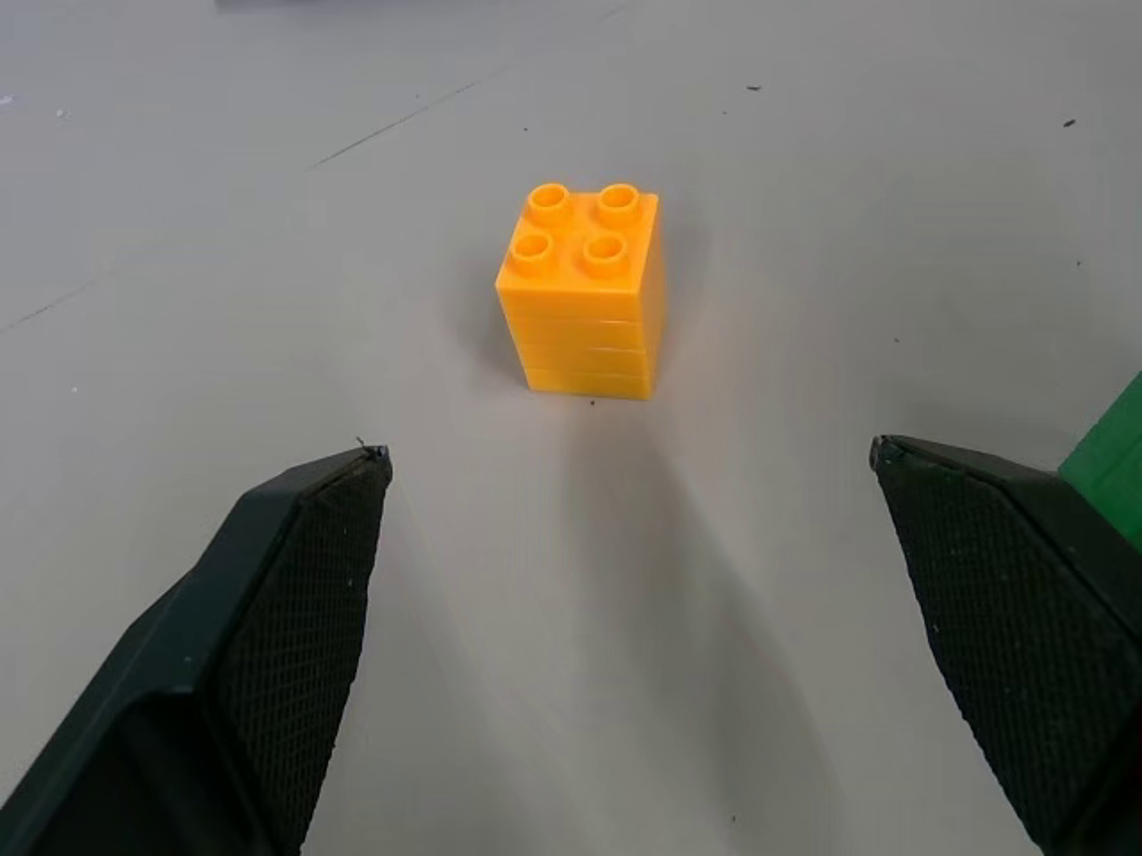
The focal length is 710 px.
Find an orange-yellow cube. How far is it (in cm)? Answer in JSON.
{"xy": [584, 288], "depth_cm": 14.4}
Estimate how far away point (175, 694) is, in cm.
5.5
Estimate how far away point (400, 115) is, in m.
0.258
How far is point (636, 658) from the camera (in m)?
0.134
